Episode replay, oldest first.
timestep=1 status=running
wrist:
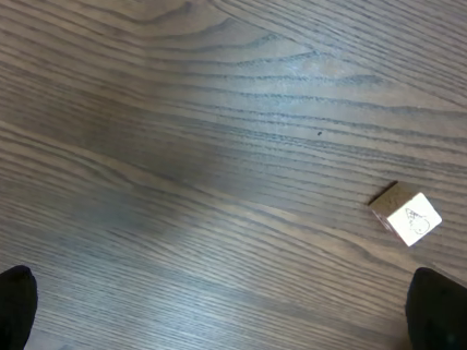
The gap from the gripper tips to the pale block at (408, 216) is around eight inches.
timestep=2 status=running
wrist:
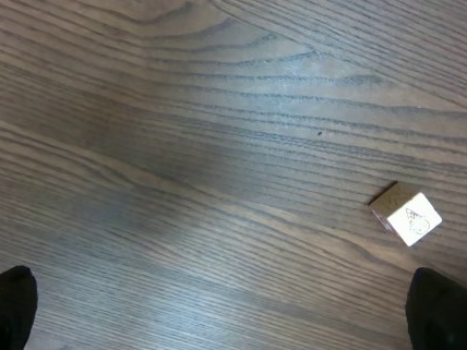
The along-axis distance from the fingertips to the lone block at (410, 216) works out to five inches.
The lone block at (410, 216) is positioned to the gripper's right.
